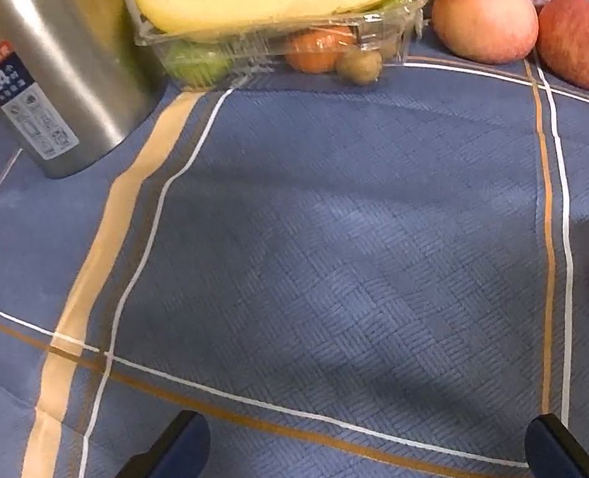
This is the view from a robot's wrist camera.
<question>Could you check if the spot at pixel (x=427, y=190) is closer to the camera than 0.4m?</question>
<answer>yep</answer>
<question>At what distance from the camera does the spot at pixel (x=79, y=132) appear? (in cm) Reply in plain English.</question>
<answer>The spot at pixel (x=79, y=132) appears at a camera distance of 22.2cm.</answer>
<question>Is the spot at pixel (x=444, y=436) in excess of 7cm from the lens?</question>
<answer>yep</answer>
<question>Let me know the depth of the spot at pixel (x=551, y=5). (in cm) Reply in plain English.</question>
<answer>The range from the camera to the spot at pixel (x=551, y=5) is 18.0cm.</answer>
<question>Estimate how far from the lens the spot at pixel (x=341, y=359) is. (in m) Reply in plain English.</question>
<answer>The spot at pixel (x=341, y=359) appears at a camera distance of 0.137m.</answer>
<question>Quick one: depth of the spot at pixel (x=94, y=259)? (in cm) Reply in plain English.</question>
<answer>In this image, the depth of the spot at pixel (x=94, y=259) is roughly 19.2cm.</answer>
